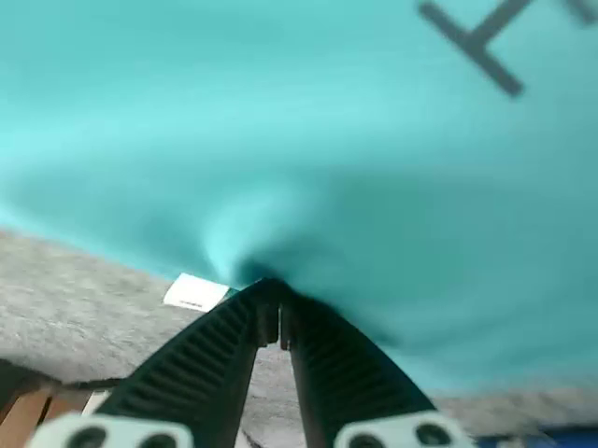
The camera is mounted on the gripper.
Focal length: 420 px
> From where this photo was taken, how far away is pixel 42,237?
Looks like 14.7 centimeters.
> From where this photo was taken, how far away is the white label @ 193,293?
Looks like 14.9 centimeters.
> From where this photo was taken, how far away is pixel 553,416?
Looks like 16.7 centimeters.
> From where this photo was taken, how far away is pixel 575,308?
Looks like 12.3 centimeters.
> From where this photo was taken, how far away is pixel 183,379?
Looks like 8.9 centimeters.
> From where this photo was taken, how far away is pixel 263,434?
Looks like 25.1 centimeters.
